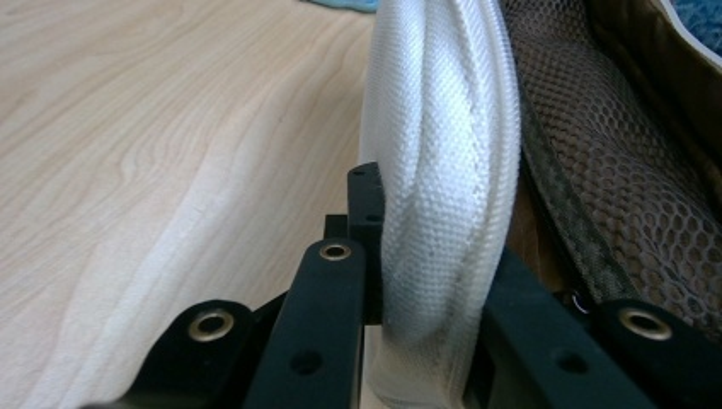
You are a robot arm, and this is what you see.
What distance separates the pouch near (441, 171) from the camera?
about 7.1 cm
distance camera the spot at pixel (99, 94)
about 21.5 cm
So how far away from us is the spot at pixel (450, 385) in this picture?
about 7.4 cm
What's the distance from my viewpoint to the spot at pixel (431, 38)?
about 7.7 cm
